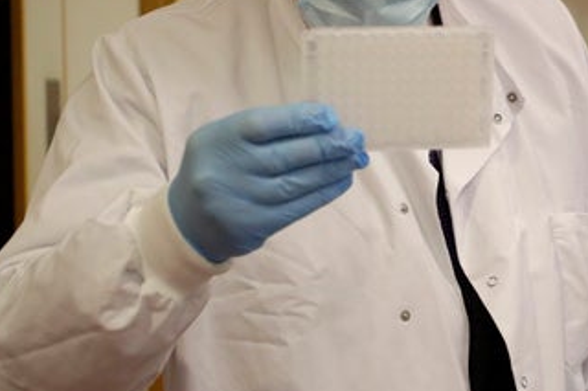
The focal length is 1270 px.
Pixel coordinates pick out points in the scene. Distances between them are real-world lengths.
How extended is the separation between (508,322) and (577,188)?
242 mm

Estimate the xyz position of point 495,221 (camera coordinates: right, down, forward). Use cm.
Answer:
(21, 3, 132)

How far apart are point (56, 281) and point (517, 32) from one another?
662 mm

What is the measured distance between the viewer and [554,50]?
1.46 meters

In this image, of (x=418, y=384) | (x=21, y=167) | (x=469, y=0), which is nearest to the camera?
(x=418, y=384)

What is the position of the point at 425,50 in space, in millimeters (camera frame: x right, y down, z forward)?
(112, -124, 1085)

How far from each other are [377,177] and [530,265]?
187 millimetres

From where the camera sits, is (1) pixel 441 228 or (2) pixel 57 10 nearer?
(1) pixel 441 228

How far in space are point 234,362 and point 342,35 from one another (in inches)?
14.6

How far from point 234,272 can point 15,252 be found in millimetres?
220

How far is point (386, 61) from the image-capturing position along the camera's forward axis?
1082 millimetres

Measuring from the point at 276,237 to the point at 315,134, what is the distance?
0.27 metres

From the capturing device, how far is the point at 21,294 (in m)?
1.10

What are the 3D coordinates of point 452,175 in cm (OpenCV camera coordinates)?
(17, -2, 133)

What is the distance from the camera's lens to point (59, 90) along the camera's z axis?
3579 mm

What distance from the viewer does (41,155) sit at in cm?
353

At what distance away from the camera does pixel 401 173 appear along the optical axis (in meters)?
1.32

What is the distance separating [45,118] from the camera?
3.52 metres

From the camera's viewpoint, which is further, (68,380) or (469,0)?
(469,0)

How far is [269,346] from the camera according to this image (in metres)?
1.26

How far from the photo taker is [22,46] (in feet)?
11.2

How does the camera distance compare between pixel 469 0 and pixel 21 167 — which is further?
pixel 21 167

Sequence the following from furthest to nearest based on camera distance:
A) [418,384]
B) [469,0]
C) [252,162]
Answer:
[469,0] → [418,384] → [252,162]
